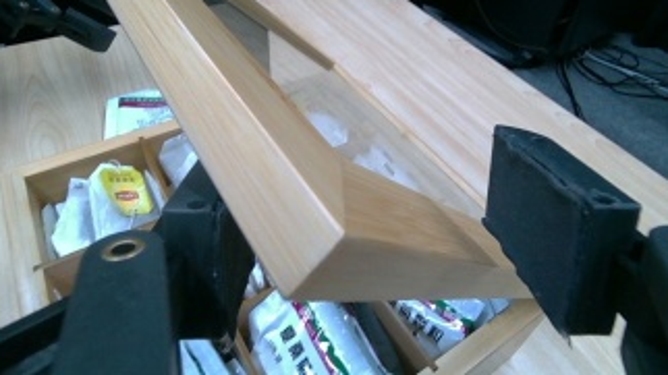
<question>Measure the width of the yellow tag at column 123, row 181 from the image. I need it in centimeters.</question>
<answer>Roughly 2.1 cm.</answer>
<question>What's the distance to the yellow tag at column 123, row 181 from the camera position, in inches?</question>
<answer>Roughly 10.8 in.</answer>
